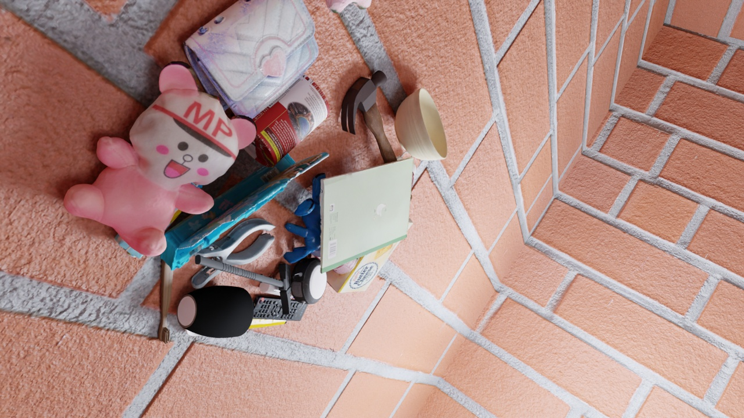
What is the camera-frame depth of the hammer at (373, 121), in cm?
104.3
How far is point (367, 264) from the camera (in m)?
1.143
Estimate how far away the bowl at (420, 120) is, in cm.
108.8
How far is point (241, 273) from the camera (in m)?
0.860
